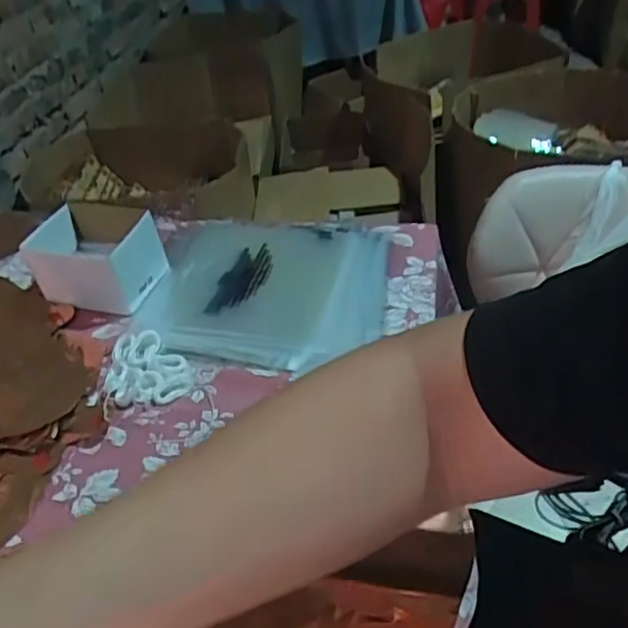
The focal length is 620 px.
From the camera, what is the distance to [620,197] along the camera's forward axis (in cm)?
90.3

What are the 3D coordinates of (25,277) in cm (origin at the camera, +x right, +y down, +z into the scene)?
(-35.1, -4.4, 75.5)

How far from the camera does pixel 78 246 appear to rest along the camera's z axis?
740 mm

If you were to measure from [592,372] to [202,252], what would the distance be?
521 millimetres

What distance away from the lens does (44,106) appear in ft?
5.472

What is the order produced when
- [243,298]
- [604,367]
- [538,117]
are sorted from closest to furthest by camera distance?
[604,367] < [243,298] < [538,117]

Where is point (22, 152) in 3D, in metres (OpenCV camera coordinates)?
(-0.756, -0.420, 1.612)

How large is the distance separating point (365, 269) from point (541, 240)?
1.235 feet

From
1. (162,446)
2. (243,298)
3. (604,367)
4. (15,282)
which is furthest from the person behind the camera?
(15,282)

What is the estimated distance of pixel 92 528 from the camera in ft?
1.052

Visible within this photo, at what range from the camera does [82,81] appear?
1961mm

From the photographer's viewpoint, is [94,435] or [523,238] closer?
[94,435]

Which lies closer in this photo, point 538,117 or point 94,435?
point 94,435

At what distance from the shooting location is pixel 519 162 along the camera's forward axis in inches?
49.29

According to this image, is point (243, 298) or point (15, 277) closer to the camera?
point (243, 298)

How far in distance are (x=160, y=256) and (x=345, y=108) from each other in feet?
4.267

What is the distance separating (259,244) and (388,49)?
109.0 centimetres

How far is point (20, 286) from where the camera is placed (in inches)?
29.70

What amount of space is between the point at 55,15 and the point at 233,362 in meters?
1.557

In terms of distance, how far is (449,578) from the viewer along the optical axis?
0.422 metres

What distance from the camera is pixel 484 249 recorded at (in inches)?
36.97

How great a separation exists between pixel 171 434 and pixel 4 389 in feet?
0.627

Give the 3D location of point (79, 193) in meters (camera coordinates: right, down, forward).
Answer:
(-0.639, -0.327, 1.691)
